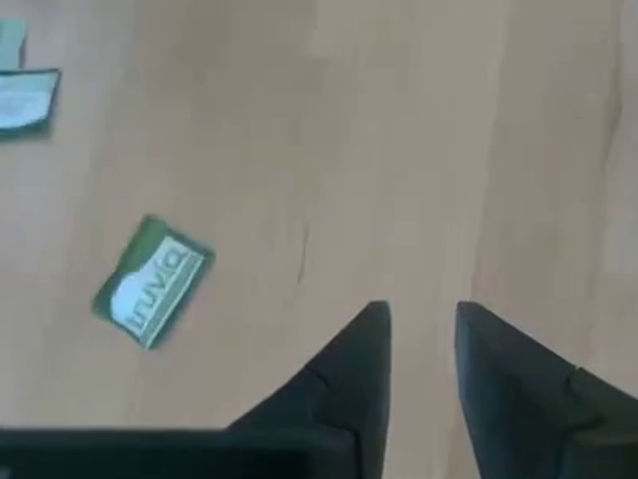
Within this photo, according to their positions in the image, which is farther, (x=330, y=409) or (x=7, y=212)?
(x=7, y=212)

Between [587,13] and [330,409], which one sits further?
[587,13]

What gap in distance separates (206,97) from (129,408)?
5.83 inches

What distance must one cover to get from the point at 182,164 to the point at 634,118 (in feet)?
0.672

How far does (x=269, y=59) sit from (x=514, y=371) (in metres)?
0.218

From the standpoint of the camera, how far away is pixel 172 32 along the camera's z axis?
27.2 cm

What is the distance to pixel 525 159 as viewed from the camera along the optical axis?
0.215 metres

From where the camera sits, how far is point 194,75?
0.263 metres

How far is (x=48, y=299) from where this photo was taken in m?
0.253

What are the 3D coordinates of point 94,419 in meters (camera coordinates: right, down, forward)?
(-0.098, 0.079, 0.235)

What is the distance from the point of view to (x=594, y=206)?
20.4cm

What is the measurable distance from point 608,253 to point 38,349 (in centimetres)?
25.6

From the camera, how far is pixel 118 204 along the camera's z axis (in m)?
0.256

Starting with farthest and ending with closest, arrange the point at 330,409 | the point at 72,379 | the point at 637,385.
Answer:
1. the point at 72,379
2. the point at 637,385
3. the point at 330,409

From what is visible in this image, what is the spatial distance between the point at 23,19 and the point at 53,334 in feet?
0.569

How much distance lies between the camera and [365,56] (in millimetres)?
244

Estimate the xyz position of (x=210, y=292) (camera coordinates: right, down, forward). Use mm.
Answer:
(-48, 24, 236)

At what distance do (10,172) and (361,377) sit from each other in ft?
0.864

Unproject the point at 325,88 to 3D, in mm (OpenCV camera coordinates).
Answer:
(4, -71, 245)

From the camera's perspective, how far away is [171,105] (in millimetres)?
262

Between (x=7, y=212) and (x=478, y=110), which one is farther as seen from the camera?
(x=7, y=212)

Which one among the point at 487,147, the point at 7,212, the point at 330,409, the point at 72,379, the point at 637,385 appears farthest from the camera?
the point at 7,212

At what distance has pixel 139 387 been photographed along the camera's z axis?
9.19 inches
